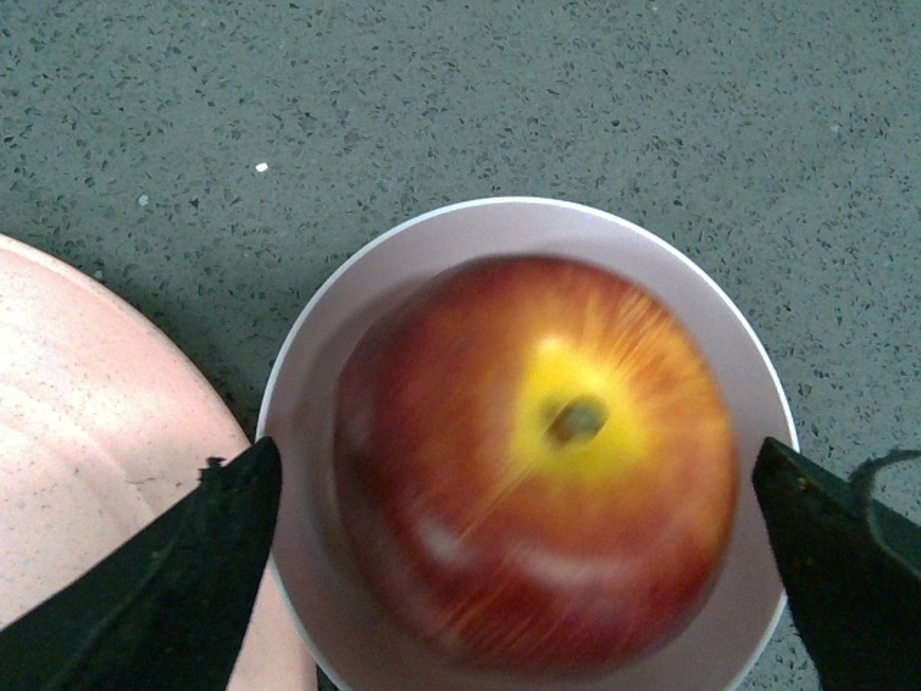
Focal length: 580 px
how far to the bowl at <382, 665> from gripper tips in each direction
2.5 centimeters left / 3.8 centimeters down / 1.5 centimeters back

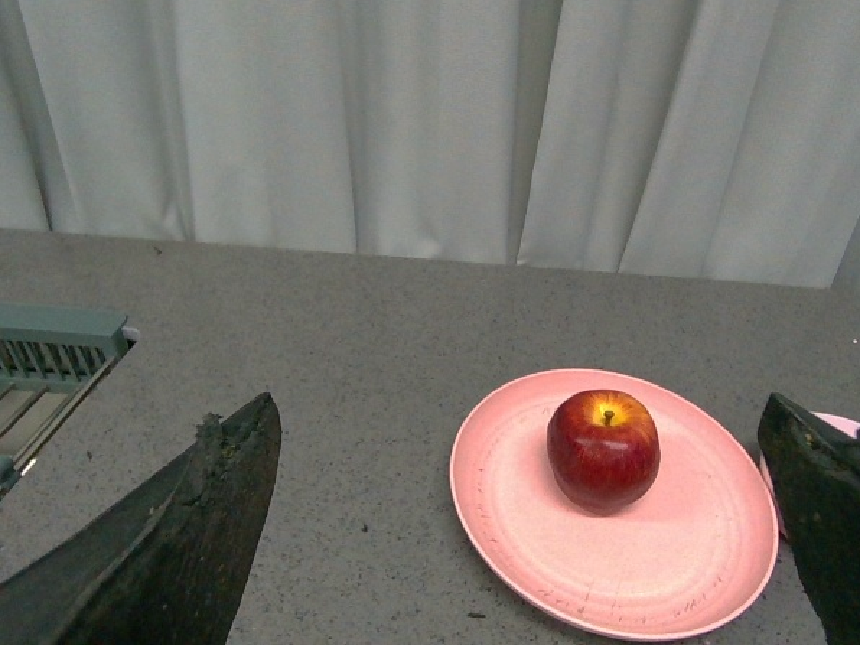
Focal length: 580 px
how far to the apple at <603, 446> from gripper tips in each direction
8.4 centimeters right / 20.0 centimeters down / 20.1 centimeters forward

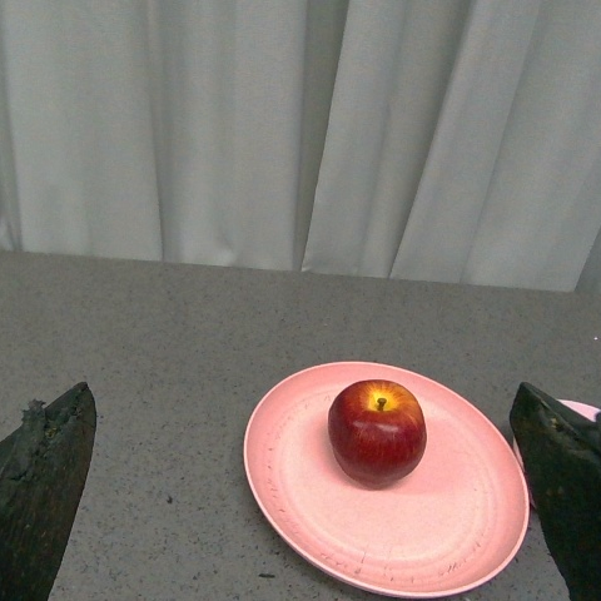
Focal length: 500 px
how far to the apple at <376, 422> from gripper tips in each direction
8.4 centimeters right / 19.6 centimeters down / 20.4 centimeters forward

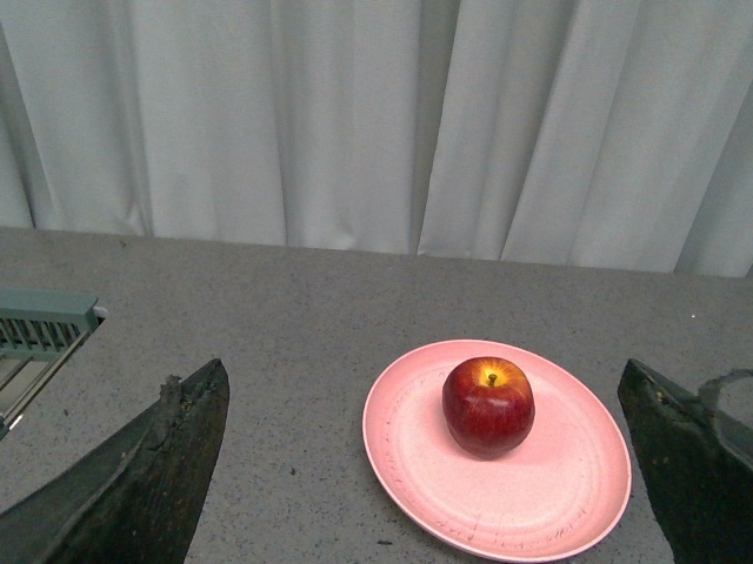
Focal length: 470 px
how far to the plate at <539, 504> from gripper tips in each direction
12.1 centimeters right / 26.8 centimeters down / 15.7 centimeters forward

